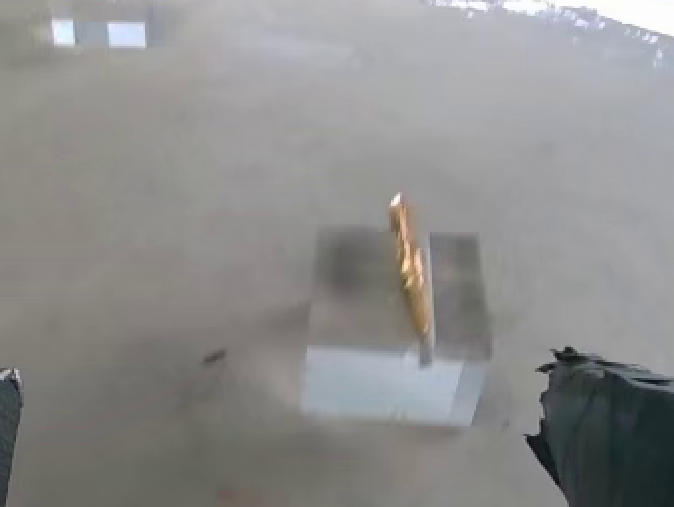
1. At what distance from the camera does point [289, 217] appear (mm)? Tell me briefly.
189 mm from the camera.
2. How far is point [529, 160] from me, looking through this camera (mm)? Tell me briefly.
Roughly 220 mm from the viewpoint.
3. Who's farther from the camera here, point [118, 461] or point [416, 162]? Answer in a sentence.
That would be point [416, 162].
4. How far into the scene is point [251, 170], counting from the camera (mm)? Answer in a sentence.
It's 203 mm away.
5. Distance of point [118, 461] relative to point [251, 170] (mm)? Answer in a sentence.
The distance is about 94 mm.
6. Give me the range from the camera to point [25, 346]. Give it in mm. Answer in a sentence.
It's about 147 mm away.
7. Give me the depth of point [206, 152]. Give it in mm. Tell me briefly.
Somewhere near 207 mm.
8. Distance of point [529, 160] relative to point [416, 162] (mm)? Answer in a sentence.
I'd say 30 mm.
